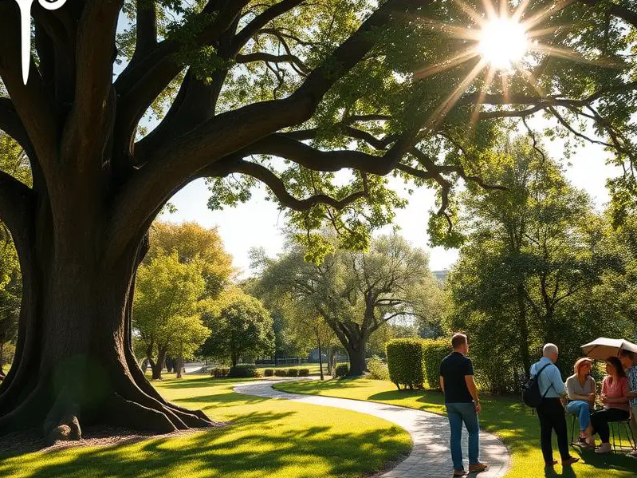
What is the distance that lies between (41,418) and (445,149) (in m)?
11.3

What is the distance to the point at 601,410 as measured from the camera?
8275 mm

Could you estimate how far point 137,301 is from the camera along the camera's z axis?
3489 centimetres

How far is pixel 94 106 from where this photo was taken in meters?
8.93

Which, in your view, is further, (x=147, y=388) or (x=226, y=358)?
(x=226, y=358)

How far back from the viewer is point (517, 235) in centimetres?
1959

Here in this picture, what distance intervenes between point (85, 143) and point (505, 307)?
1605 centimetres

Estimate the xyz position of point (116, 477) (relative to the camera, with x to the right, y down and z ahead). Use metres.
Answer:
(-2.75, 3.26, 6.64)

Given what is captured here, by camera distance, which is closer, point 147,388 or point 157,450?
point 157,450

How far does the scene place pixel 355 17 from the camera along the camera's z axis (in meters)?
14.6

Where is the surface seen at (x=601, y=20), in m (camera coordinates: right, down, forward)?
(5.21, -4.02, 8.93)

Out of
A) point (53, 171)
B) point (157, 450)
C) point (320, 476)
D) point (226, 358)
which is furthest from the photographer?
point (226, 358)

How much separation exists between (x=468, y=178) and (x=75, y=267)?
1032 cm

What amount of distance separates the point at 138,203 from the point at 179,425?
5049 mm

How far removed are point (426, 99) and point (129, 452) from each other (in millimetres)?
8269

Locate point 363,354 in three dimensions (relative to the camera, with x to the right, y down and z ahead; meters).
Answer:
(3.44, 8.88, 37.24)

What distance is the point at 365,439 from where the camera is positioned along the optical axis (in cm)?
966

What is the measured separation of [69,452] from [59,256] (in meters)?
4.16

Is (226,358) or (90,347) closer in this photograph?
(90,347)

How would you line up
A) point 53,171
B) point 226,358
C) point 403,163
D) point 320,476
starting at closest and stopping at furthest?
point 320,476
point 53,171
point 403,163
point 226,358

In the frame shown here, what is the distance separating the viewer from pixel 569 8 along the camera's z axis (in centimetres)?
867

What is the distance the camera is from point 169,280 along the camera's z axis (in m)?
35.8

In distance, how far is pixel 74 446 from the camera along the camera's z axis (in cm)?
881
